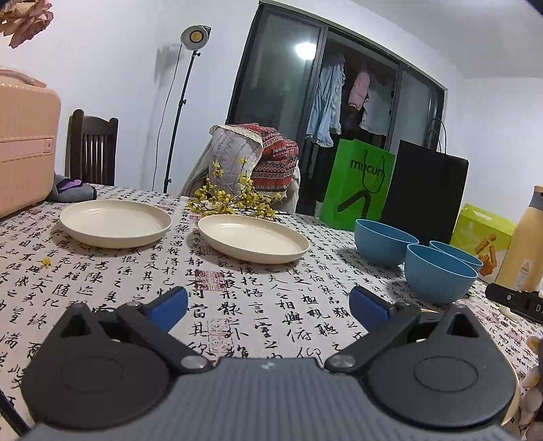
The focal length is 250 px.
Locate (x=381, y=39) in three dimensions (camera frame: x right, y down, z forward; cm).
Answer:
(120.3, -200.2, 196.8)

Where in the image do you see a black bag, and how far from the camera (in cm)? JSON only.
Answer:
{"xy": [425, 196], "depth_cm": 72.5}

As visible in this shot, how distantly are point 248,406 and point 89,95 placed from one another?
45.44 inches

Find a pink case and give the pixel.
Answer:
[24, 149]

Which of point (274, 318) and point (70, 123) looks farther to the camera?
point (70, 123)

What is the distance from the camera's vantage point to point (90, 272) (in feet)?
0.815

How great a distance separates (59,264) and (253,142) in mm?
1053

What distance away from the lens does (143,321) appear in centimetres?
7.8

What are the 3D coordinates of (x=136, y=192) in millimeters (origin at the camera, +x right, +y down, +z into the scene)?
(-396, -102, 676)

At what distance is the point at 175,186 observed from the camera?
1.880 metres

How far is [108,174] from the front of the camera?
1038 millimetres

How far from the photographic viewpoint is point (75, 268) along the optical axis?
24.4 centimetres

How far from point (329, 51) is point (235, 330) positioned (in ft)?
10.327

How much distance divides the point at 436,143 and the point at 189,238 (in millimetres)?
3244

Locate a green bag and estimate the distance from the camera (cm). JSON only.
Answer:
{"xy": [359, 185], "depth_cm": 74.6}

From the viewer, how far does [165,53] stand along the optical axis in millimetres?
1525

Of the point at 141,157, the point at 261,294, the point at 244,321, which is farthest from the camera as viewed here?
the point at 141,157

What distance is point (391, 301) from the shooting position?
36.2 cm

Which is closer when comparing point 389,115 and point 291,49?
point 291,49

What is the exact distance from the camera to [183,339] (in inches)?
7.99
